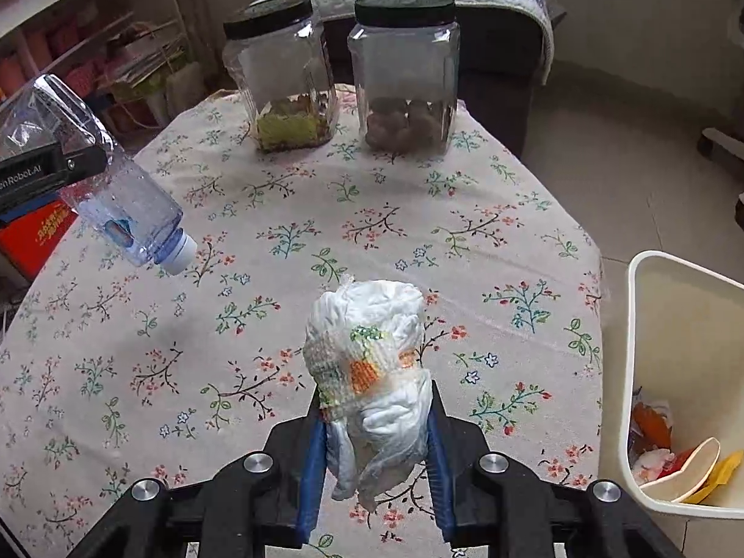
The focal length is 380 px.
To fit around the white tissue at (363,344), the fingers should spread 3 cm.
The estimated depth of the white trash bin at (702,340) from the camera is 29 cm.
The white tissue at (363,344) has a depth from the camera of 10 cm.
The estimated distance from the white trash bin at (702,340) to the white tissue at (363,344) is 41 cm.
